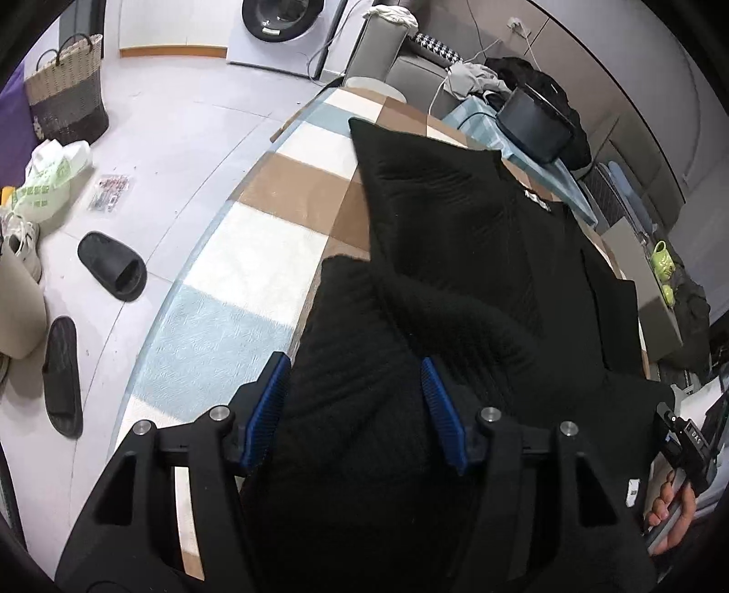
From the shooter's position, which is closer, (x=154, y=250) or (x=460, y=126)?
(x=154, y=250)

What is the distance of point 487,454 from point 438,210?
8.49 inches

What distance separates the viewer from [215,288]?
15.1 cm

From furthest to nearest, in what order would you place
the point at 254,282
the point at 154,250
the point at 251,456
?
the point at 154,250 → the point at 254,282 → the point at 251,456

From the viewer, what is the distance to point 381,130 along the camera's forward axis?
11.29 inches

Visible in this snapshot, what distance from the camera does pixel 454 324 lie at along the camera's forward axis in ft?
0.54

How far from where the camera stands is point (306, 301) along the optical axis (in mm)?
168

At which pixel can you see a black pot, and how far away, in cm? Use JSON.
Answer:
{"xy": [533, 122], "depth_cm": 75.0}

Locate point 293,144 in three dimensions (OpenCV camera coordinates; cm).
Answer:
(-5.9, -13.6, 24.0)

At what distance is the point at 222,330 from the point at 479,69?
5.357ft

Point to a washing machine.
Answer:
(283, 23)

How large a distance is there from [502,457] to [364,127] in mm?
320

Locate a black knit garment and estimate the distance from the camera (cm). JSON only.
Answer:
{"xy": [479, 255], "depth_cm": 23.4}

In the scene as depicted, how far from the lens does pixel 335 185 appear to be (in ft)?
0.75

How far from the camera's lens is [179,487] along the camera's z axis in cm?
9.1

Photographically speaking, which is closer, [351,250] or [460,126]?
[351,250]

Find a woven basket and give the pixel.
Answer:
[68, 91]

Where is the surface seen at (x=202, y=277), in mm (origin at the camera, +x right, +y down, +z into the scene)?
(-91, -6, 151)

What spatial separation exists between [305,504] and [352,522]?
2.4 centimetres

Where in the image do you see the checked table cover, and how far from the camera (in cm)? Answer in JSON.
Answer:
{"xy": [291, 192], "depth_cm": 20.8}

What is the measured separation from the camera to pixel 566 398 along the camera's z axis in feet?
0.57

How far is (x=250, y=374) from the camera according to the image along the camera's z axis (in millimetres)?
136
